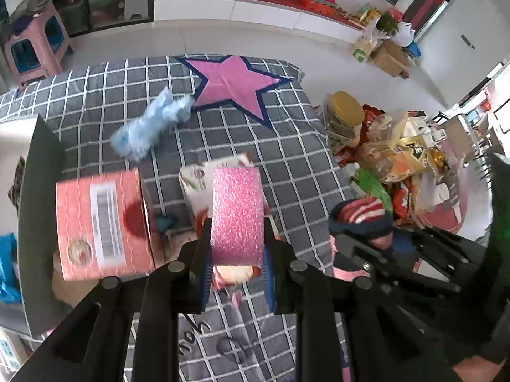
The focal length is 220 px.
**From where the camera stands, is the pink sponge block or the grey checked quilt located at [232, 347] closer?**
the pink sponge block

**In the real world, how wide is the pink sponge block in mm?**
25 mm

